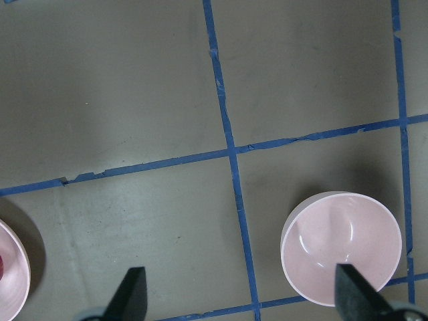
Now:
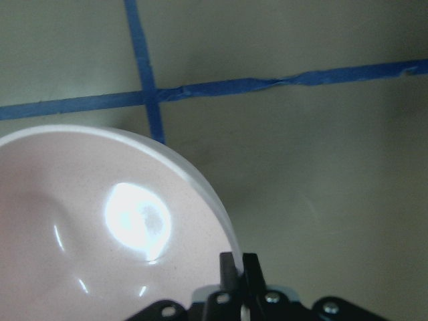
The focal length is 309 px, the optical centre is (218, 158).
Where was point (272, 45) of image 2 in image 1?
[293, 122]
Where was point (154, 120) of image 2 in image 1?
[234, 163]
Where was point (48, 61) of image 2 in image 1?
[178, 137]
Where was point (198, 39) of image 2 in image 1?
[256, 121]
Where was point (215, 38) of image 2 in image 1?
[264, 120]
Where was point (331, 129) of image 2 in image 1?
[326, 161]
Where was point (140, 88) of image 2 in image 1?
[226, 147]
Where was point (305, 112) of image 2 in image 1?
[312, 153]
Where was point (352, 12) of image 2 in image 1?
[330, 104]
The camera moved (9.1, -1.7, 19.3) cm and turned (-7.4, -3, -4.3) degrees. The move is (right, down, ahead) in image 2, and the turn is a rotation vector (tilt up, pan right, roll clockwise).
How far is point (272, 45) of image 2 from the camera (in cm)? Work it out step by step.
Match in image 1: (293, 122)
Lens distortion: small
Without the rotation = (293, 122) rotated by (7.4, 3, 4.3) degrees = (316, 87)
Disparity in x = 316 - 272 = 44 px
Pixels from centre = 316 - 218 = 98 px
Depth = (focal length * move right - pixels from centre * move ahead) / disparity = (309 * 9.1 - 98 * 19.3) / 44 = (2811.9 - 1891.4) / 44 = 920.5 / 44 = 20.9 cm
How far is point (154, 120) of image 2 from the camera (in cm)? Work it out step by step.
Match in image 1: (234, 163)
Lens distortion: small
Without the rotation = (234, 163) rotated by (7.4, 3, 4.3) degrees = (252, 125)
Disparity in x = 252 - 154 = 98 px
Pixels from centre = 252 - 218 = 34 px
Depth = (focal length * move right - pixels from centre * move ahead) / disparity = (309 * 9.1 - 34 * 19.3) / 98 = (2811.9 - 656.2) / 98 = 2155.7 / 98 = 22.0 cm
